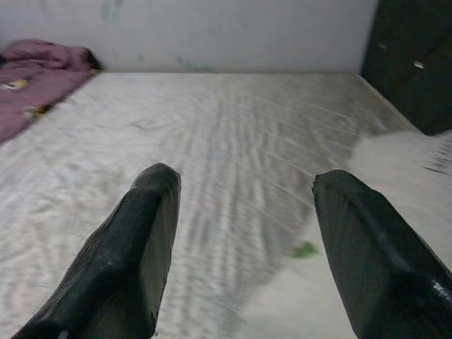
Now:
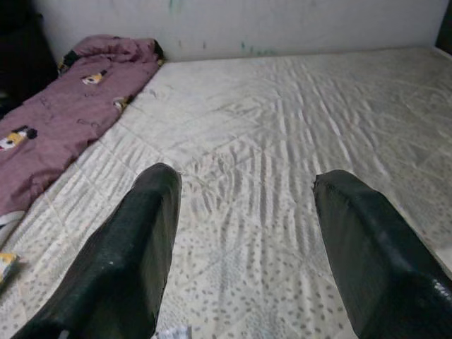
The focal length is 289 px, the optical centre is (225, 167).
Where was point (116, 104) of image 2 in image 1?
[25, 113]
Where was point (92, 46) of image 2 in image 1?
[22, 50]
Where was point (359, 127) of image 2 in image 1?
[257, 150]
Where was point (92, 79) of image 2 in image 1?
[13, 85]
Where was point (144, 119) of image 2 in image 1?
[51, 131]
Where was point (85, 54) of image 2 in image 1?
[14, 58]
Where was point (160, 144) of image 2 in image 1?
[55, 159]
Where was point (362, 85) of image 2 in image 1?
[279, 108]
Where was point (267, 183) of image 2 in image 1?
hidden
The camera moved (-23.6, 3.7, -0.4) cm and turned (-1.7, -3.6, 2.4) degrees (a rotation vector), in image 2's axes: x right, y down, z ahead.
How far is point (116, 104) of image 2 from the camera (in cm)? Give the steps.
Match in image 1: (25, 113)
Lens distortion: small
With the camera's turn undone = (25, 113) rotated by (1.7, 3.6, -2.4) degrees = (48, 114)
Shift in x = 48 - 116 = -68 px
Pixels from centre = 48 - 225 = -177 px
Depth = (focal length * move right - pixels from centre * move ahead) / shift = (289 * (-23.6) - (-177) * (-0.4)) / (-68) = (-6820.4 - 70.8) / (-68) = -6891.2 / (-68) = 101.3 cm
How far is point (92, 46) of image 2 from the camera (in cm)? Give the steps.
Match in image 1: (22, 50)
Lens distortion: small
With the camera's turn undone = (22, 50) rotated by (1.7, 3.6, -2.4) degrees = (41, 53)
Shift in x = 41 - 92 = -51 px
Pixels from centre = 41 - 225 = -184 px
Depth = (focal length * move right - pixels from centre * move ahead) / shift = (289 * (-23.6) - (-184) * (-0.4)) / (-51) = (-6820.4 - 73.6) / (-51) = -6894 / (-51) = 135.2 cm
